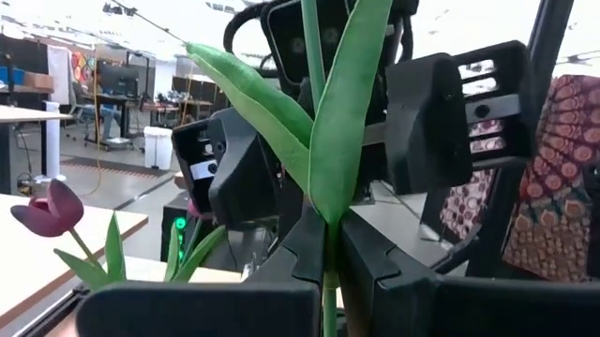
Can you measure the surface at (127, 83) to the surface at (292, 146)? -> 571 centimetres
Can you measure the surface at (40, 81) to the surface at (53, 295)? -> 471 centimetres
Can you measure the surface at (22, 186) to the surface at (491, 183)? -> 404 centimetres
Check if the surface at (53, 295) is closer to camera than the surface at (292, 146). -> no
